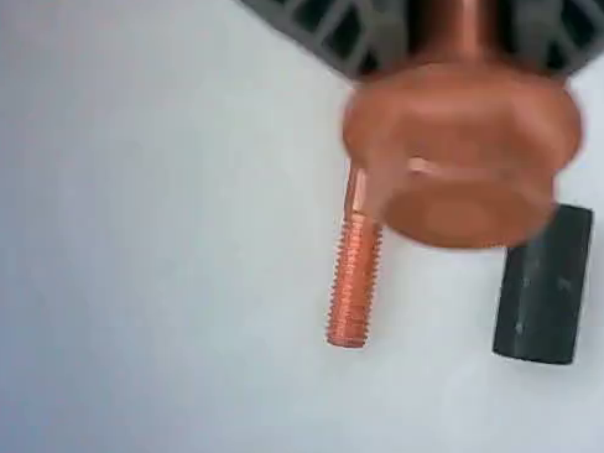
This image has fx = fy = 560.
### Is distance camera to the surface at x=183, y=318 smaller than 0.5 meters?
Yes

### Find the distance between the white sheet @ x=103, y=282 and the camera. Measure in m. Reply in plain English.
The white sheet @ x=103, y=282 has a depth from the camera of 0.282 meters.

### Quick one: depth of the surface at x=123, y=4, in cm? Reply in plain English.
The distance from the camera to the surface at x=123, y=4 is 26.4 centimeters.

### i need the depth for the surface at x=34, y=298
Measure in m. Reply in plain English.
The surface at x=34, y=298 has a depth from the camera of 0.285 meters.

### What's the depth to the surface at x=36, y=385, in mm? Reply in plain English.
From the viewpoint of this photo, the surface at x=36, y=385 is 290 millimeters away.

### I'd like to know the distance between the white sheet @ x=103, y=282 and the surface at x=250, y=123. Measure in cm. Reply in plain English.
The actual distance between the white sheet @ x=103, y=282 and the surface at x=250, y=123 is close to 10.8 centimeters.

